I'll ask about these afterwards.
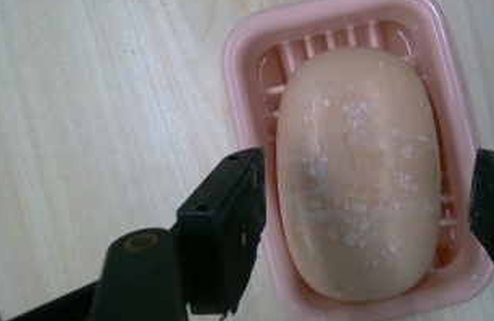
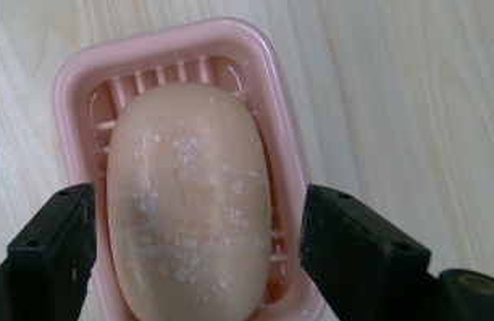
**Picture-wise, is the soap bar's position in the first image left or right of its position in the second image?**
right

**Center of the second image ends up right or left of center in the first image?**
right

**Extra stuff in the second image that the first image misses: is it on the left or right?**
right

